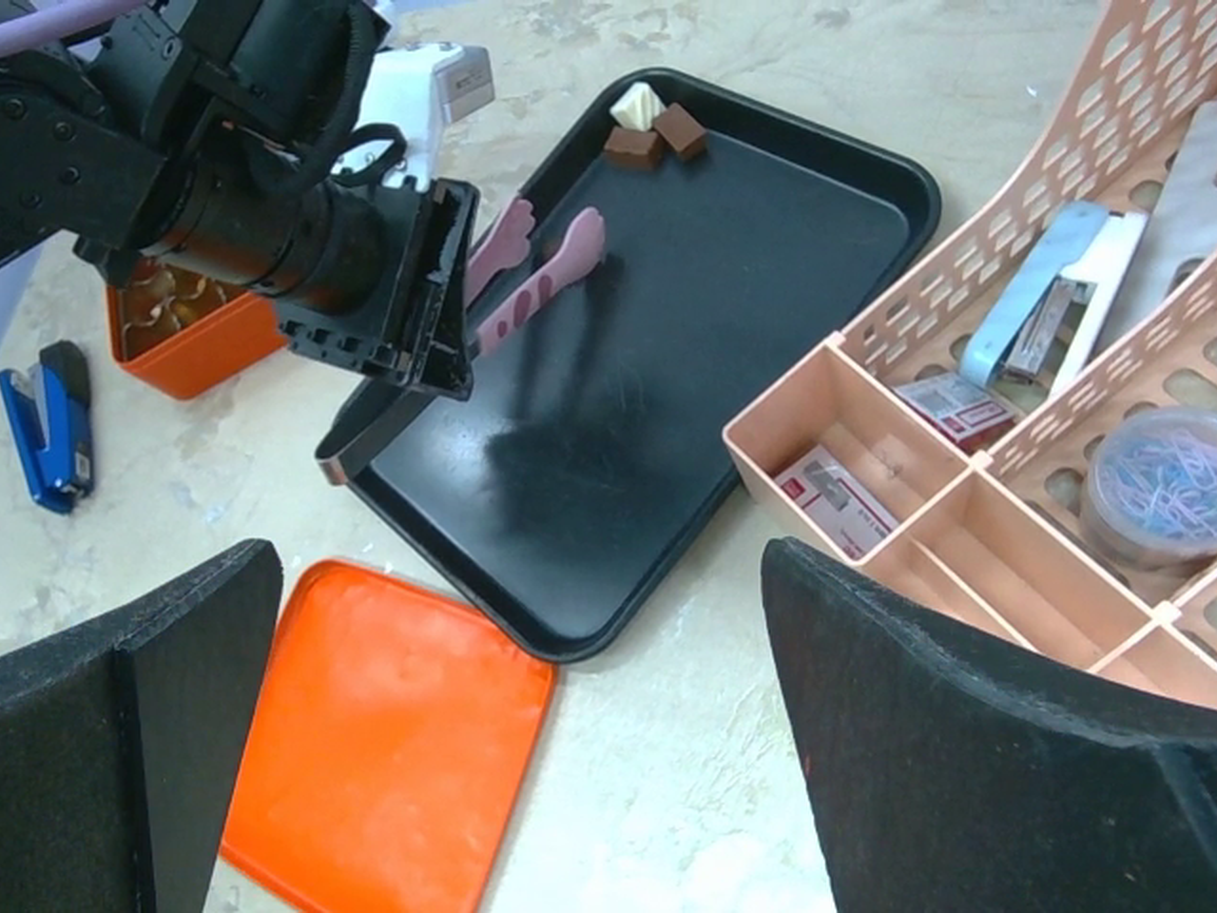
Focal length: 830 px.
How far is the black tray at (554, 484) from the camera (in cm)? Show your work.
Real span ≈ 34.0 cm
Opposite edges: (443, 575), (799, 119)
Span in pixels = √((799 − 443)² + (575 − 119)²) = 579 px
Depth = focal length × real span ÷ span in pixels = 830 × 34.0 ÷ 579 = 48.7 cm
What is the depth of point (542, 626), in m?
0.464
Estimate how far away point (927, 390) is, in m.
0.389
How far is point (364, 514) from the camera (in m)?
0.540
